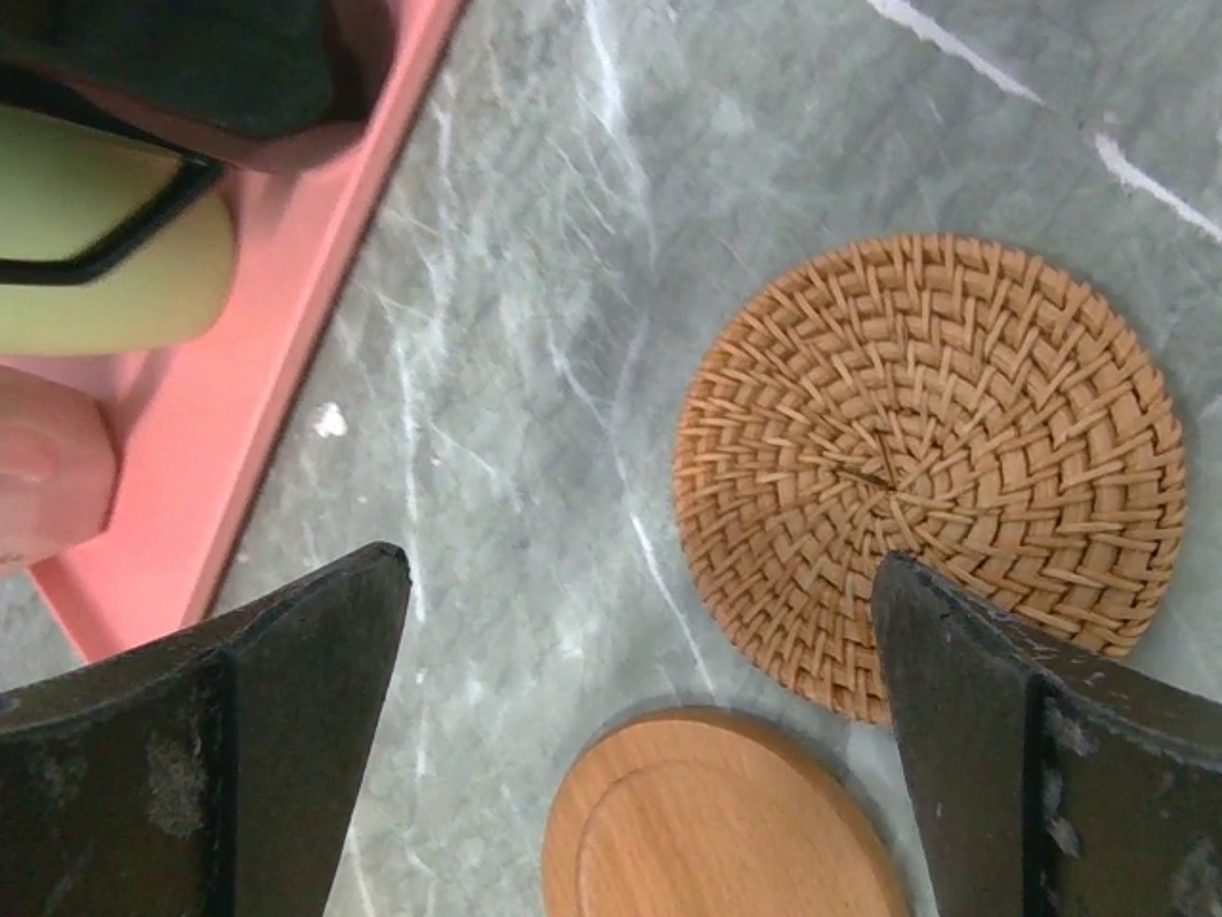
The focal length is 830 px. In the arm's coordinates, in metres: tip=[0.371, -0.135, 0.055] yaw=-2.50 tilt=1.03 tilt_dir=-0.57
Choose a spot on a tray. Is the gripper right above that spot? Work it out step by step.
Tray: at (195, 400)
Where the gripper would land: (720, 551)
Gap right in the picture ~ -0.206 m
Gap up in the picture ~ 0.044 m
Picture right, in the arm's axes = (cos(yaw), sin(yaw)) = (cos(-2.50), sin(-2.50)) = (-0.801, -0.598)
Picture up, in the arm's axes = (-sin(yaw), cos(yaw)) = (0.598, -0.801)
Move = gap right * picture right + gap up * picture up = -0.206 * (-0.801, -0.598) + 0.044 * (0.598, -0.801) = (0.191, 0.088) m
New position = tip + move = (0.371, -0.135) + (0.191, 0.088) = (0.562, -0.047) m
Distance to move = sqrt(0.191**2 + 0.088**2) = 0.210 m
Lined up (within 0.02 m)? 0.210 >= 0.02, so no
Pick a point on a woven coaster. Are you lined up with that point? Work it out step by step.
Woven coaster: at (925, 415)
Where the gripper would land: (720, 551)
Gap right in the picture ~ 0.045 m
Gap up in the picture ~ 0.028 m
Picture right, in the arm's axes = (cos(yaw), sin(yaw)) = (cos(-2.50), sin(-2.50)) = (-0.801, -0.598)
Picture up, in the arm's axes = (-sin(yaw), cos(yaw)) = (0.598, -0.801)
Move = gap right * picture right + gap up * picture up = 0.045 * (-0.801, -0.598) + 0.028 * (0.598, -0.801) = (-0.019, -0.049) m
New position = tip + move = (0.371, -0.135) + (-0.019, -0.049) = (0.352, -0.184) m
Distance to move = sqrt((-0.019)**2 + (-0.049)**2) = 0.053 m
Lined up (within 0.02 m)? 0.053 >= 0.02, so no
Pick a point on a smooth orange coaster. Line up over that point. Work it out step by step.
Smooth orange coaster: at (707, 822)
Where the gripper would land: (720, 551)
Gap right in the picture ~ -0.003 m
Gap up in the picture ~ -0.060 m
Picture right, in the arm's axes = (cos(yaw), sin(yaw)) = (cos(-2.50), sin(-2.50)) = (-0.801, -0.598)
Picture up, in the arm's axes = (-sin(yaw), cos(yaw)) = (0.598, -0.801)
Move = gap right * picture right + gap up * picture up = -0.003 * (-0.801, -0.598) + (-0.060) * (0.598, -0.801) = (-0.033, 0.050) m
New position = tip + move = (0.371, -0.135) + (-0.033, 0.050) = (0.338, -0.085) m
Distance to move = sqrt((-0.033)**2 + 0.050**2) = 0.060 m
Already lined up (within 0.02 m)? 0.060 >= 0.02, so no
